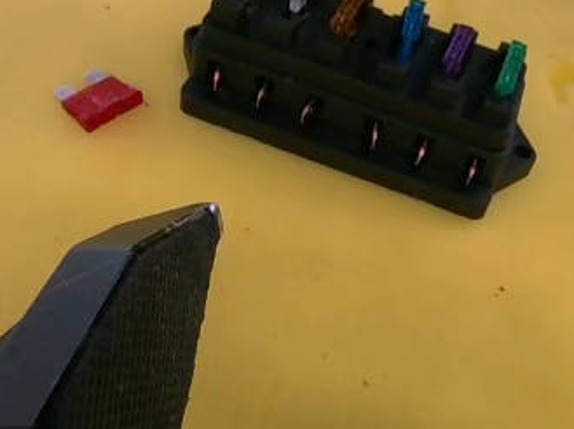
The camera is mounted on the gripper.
(1) Suppose I mirror this picture across its horizontal axis. Would the red fuse then appear on the right or left?
Solution: left
(2) Were the red fuse exchanged with an item placed at the very middle of the picture, in which direction, left or right, would the red fuse be carried?
Solution: right
